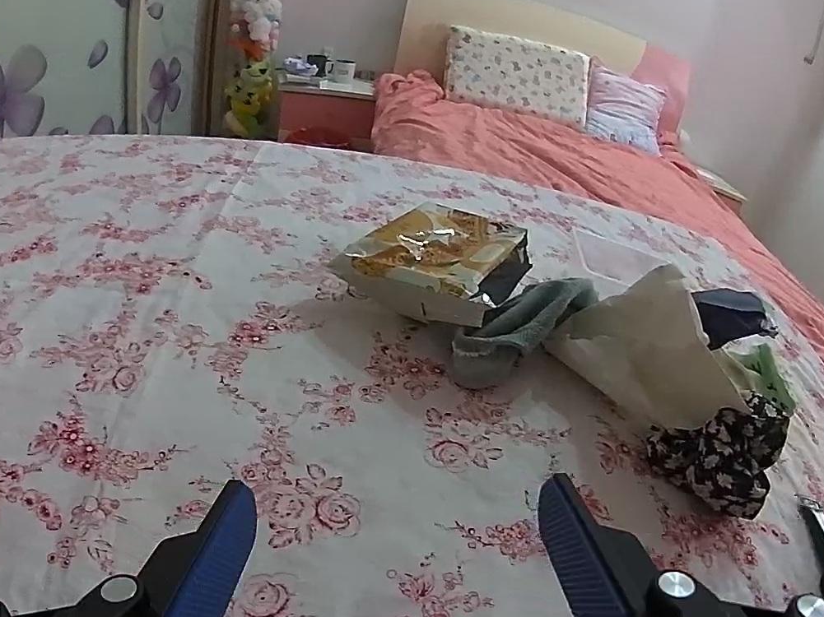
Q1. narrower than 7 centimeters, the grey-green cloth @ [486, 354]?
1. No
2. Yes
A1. 2.

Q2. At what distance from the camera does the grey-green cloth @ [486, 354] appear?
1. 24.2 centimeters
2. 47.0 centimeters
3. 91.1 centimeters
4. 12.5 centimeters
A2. 1.

